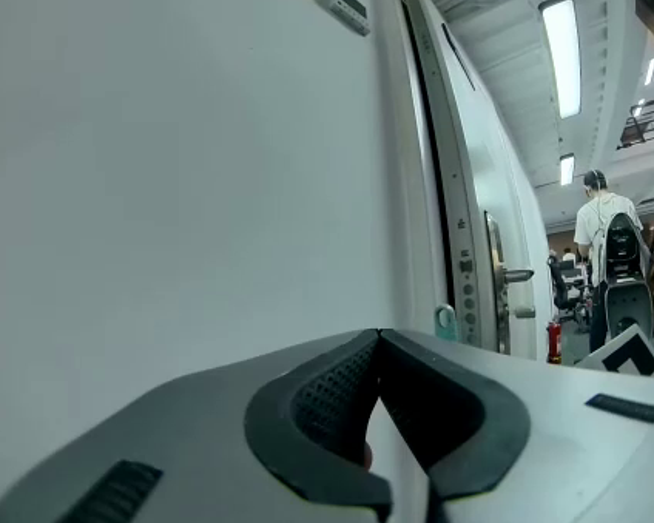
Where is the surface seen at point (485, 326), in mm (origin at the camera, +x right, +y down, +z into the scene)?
(261, 122, 339)

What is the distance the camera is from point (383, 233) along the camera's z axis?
10.91 inches

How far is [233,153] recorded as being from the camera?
170mm

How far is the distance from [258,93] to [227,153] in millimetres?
72

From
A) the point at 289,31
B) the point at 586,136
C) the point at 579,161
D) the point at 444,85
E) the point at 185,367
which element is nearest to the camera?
the point at 185,367

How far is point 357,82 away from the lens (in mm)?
269

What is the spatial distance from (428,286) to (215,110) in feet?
0.99

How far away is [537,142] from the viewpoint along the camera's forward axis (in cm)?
211.3

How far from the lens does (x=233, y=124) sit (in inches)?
6.66

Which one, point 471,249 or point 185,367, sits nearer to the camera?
point 185,367

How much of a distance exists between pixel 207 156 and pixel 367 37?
38.2 cm

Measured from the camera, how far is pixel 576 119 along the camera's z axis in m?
1.48

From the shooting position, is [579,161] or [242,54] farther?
[579,161]

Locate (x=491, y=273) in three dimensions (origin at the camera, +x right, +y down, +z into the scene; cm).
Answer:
(28.5, 3.2, 34.8)

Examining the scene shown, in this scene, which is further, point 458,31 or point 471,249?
point 458,31

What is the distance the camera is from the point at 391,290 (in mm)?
276

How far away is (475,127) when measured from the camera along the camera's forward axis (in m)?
0.46

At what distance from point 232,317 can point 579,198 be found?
20.330 feet

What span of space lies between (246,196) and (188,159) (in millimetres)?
50

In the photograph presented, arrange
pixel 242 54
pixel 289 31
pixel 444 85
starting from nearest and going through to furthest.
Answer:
pixel 242 54 < pixel 289 31 < pixel 444 85

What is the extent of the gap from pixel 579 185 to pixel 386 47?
227.86 inches

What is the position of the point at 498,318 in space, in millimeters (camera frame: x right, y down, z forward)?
(303, 117, 351)

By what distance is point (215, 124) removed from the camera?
16.0 cm
